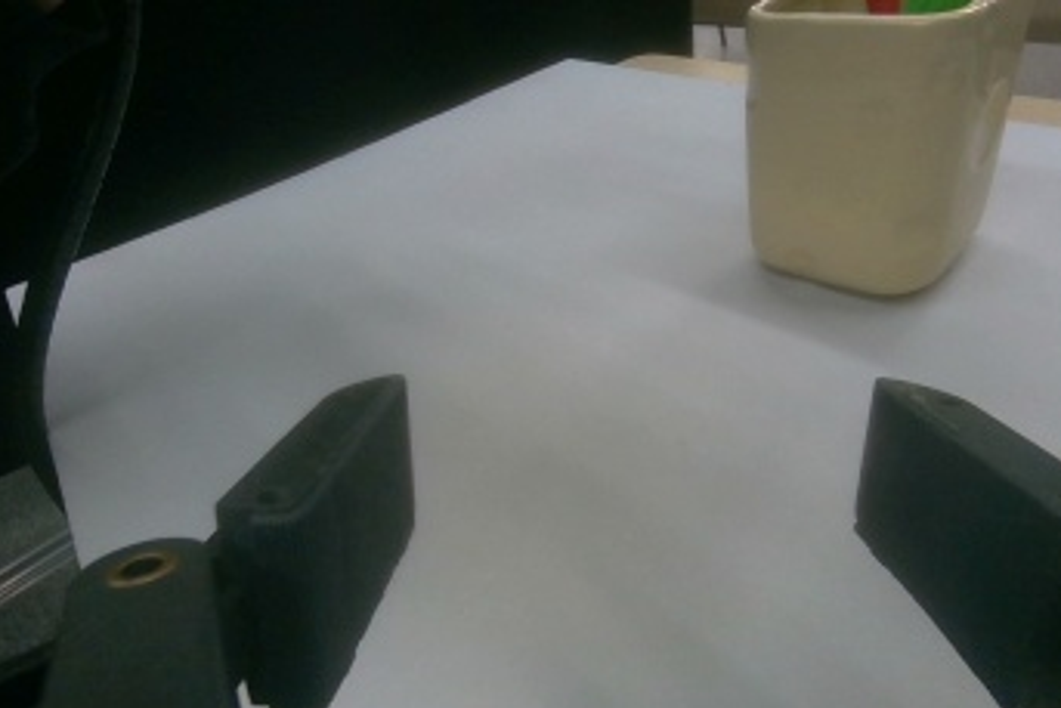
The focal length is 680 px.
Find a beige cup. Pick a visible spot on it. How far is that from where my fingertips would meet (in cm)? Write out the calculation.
Where the fingertips would meet: pixel (627, 410), depth: about 11.2 cm
Beige cup: pixel (876, 88), depth: about 22.9 cm
Forward = object depth - fingertip depth = 22.9 - 11.2 = 11.7 cm
Right of the fingertips: about 9.5 cm
Down from the fingertips: about -10.4 cm
Straight-line distance = sqrt(forward^2 + right^2 + down^2) = sqrt(11.7^2 + 9.5^2 + (-10.4)^2) = 18.3 cm
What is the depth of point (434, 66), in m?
0.691
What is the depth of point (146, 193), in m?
0.502
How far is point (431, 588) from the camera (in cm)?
21.0
